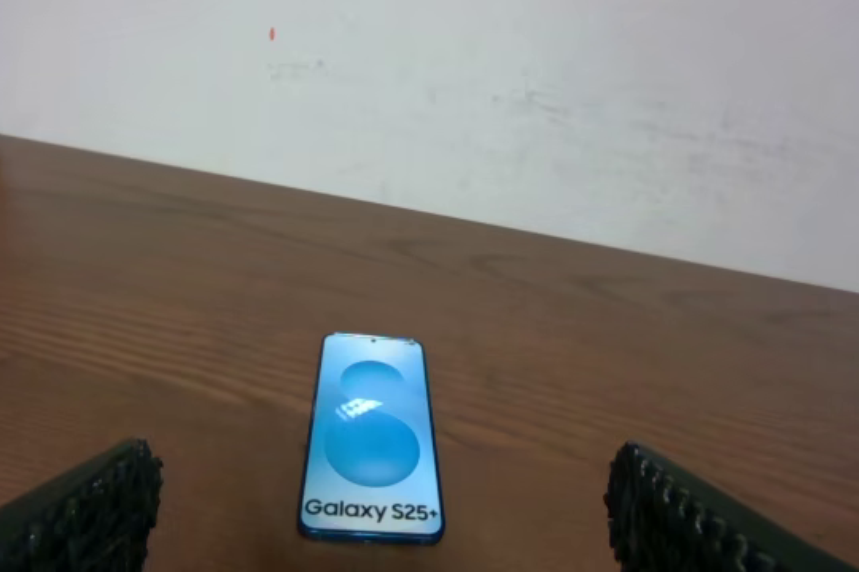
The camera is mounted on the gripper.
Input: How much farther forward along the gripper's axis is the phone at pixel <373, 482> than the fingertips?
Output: Around 13.3 cm.
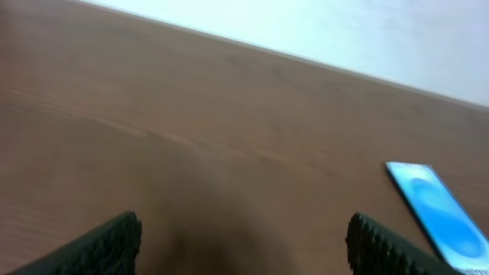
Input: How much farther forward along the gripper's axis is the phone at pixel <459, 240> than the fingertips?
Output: Around 12.0 cm.
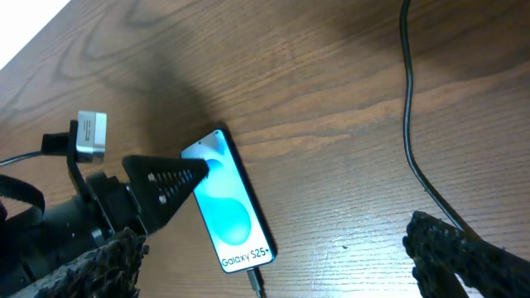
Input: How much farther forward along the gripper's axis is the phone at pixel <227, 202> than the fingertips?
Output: Around 17.8 cm.
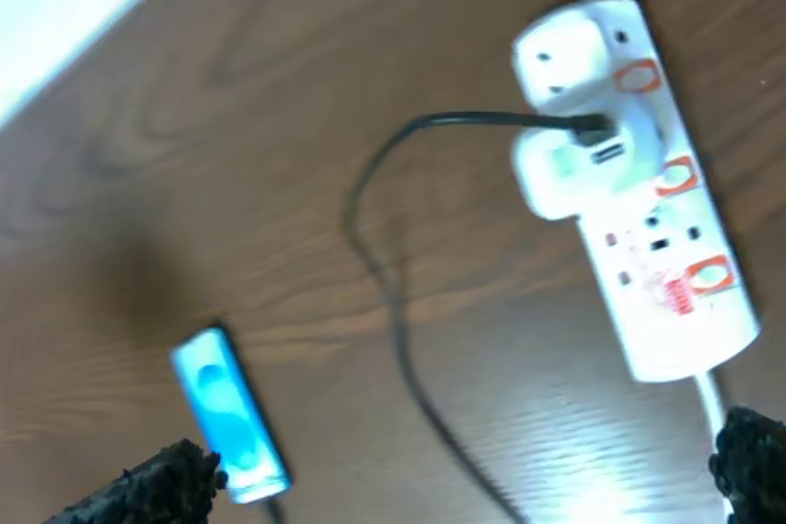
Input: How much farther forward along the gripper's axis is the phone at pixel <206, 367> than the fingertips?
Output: Around 31.2 cm.
